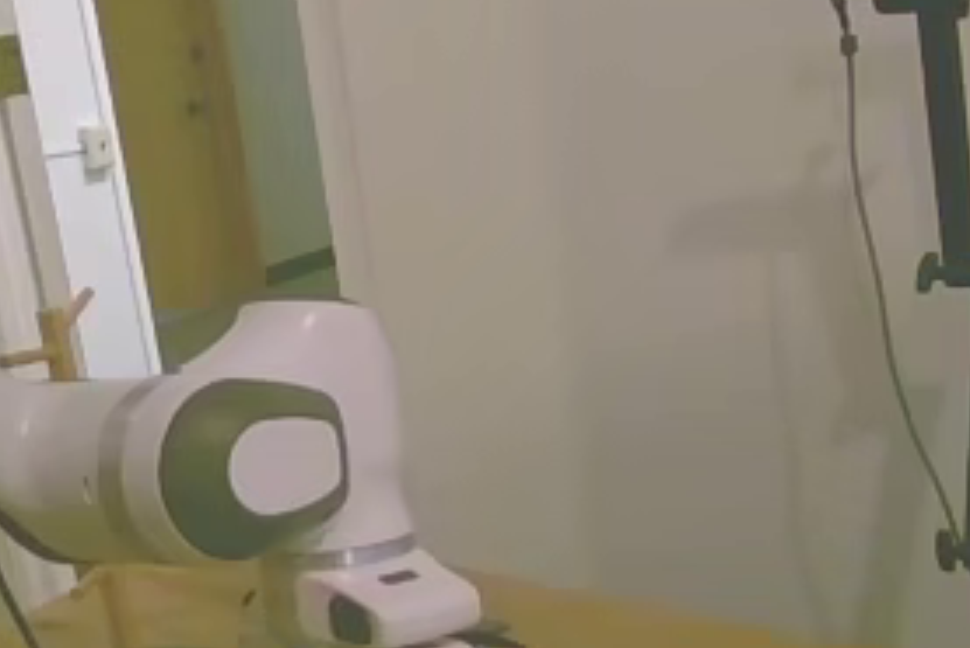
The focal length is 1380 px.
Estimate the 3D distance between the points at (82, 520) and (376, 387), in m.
0.161
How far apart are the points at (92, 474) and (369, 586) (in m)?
0.146
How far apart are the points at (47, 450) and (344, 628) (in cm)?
17.1
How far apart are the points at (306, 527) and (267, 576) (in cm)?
6.6
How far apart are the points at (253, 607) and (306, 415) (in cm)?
20.5
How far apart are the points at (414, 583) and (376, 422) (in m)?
0.085
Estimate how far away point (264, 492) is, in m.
0.637
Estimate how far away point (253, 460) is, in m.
0.634
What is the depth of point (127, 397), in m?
0.660
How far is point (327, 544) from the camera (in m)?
0.700
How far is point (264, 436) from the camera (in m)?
0.639
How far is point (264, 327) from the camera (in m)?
0.692
